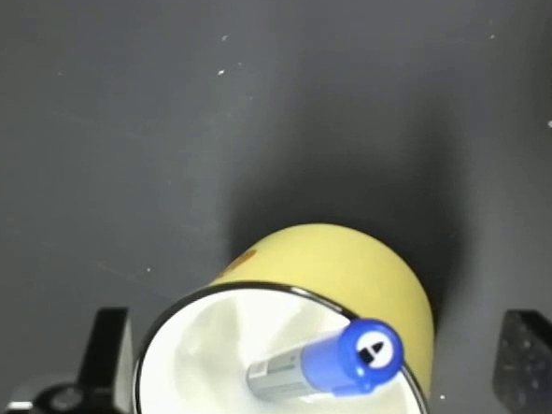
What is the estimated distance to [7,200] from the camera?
320 millimetres

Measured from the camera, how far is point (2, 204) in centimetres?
32.2

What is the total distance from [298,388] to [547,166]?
12.4 cm

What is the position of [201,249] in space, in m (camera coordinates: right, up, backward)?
(-0.033, -0.019, -0.301)

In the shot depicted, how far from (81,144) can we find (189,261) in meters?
0.071

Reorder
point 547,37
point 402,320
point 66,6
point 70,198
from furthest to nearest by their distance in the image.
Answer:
1. point 70,198
2. point 66,6
3. point 547,37
4. point 402,320

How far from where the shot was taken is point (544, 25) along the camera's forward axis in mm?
244

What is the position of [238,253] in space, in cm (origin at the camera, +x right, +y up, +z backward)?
(-1.7, -2.0, -29.7)

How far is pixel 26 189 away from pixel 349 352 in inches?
8.11

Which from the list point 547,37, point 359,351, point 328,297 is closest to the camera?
point 359,351

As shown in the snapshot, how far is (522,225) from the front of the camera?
264 millimetres

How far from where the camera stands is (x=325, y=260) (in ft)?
0.768

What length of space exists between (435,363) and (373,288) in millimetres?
79

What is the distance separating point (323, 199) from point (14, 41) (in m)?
0.152

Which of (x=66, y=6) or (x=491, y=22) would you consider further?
(x=66, y=6)

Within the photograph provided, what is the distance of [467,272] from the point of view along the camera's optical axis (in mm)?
274

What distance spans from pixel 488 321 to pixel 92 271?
0.577 ft

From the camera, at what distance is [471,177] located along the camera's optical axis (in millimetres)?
263

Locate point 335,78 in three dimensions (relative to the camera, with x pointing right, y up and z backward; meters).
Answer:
(0.021, 0.048, -0.265)

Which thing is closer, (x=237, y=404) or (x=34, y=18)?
(x=237, y=404)

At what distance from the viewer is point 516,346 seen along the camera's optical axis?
157 mm

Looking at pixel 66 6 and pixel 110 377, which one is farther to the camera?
pixel 66 6

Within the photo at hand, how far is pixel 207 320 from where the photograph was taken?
0.693ft
